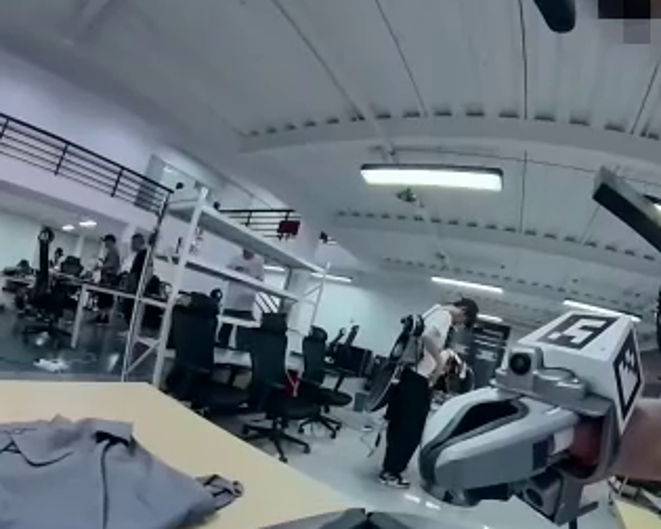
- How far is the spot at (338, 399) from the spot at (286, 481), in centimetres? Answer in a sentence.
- Going straight from the spot at (338, 399) to the spot at (286, 481) covers 260.2 cm.
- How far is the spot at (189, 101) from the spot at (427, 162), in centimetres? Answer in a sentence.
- Going straight from the spot at (189, 101) to the spot at (427, 162) covers 225.8 cm.
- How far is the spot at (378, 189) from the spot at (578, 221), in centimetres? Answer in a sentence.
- Going straight from the spot at (378, 189) to the spot at (578, 221) covers 222.8 cm.
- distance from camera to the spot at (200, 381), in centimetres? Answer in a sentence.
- The spot at (200, 381) is at a depth of 214.6 cm.
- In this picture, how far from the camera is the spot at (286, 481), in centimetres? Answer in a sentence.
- The distance from the camera to the spot at (286, 481) is 60.1 cm.
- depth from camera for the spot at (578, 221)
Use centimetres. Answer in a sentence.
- In this image, the depth of the spot at (578, 221) is roughly 284.1 cm.
